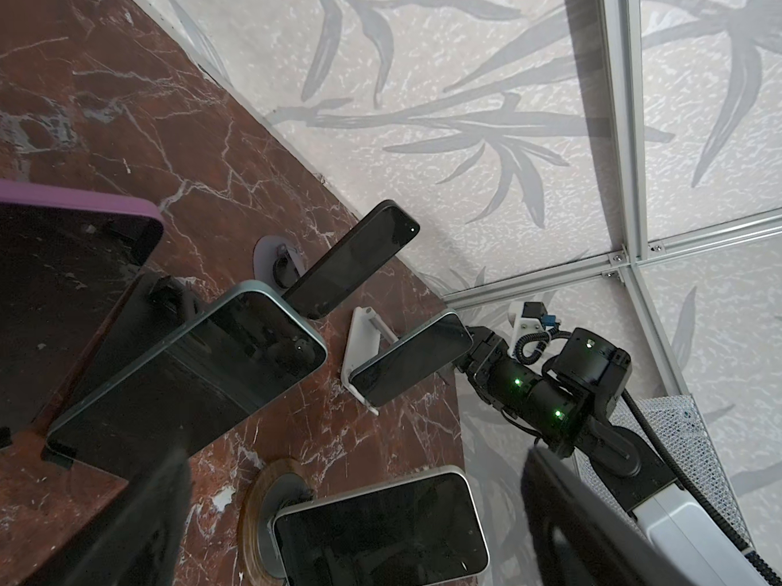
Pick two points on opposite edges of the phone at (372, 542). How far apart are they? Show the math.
True span ≈ 14.5 cm
Endpoints: (283, 566), (476, 516)
Span in pixels = √((476 - 283)² + (566 - 516)²) = 199 px
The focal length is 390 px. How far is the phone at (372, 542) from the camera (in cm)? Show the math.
Depth = focal length × true span / span in pixels = 390 × 14.5 / 199 = 28.4 cm
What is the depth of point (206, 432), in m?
0.229
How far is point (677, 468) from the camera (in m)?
0.365
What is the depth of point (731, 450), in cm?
58.8
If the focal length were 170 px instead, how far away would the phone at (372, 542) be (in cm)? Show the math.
Depth = focal length × true span / span in pixels = 170 × 14.5 / 199 = 12.4 cm
